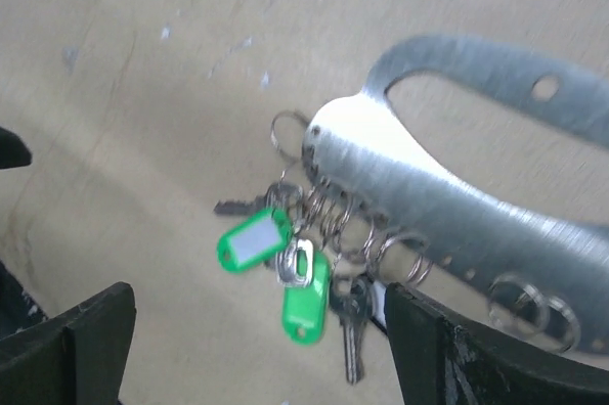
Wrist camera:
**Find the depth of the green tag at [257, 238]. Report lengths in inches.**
It's roughly 8.7 in from the lens.

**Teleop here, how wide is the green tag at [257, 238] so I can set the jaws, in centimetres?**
Roughly 2.2 cm.

